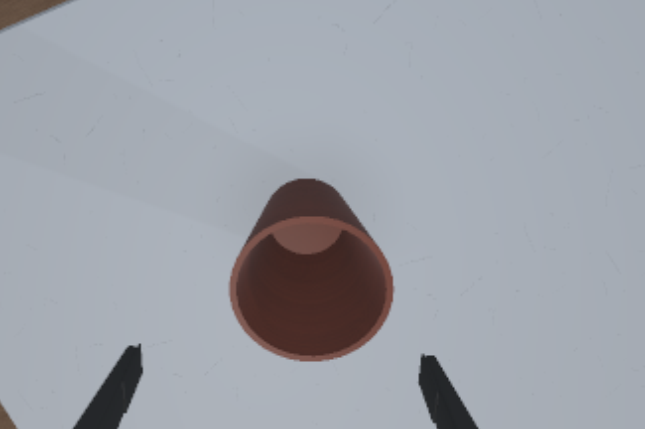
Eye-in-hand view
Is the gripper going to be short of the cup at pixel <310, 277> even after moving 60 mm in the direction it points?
yes
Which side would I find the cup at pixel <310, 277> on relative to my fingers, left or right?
right
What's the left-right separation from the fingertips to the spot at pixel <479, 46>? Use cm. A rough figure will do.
right 10 cm
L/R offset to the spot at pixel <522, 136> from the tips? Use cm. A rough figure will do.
right 13 cm
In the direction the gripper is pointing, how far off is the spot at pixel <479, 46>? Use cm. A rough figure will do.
13 cm
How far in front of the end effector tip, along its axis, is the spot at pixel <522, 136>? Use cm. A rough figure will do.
13 cm
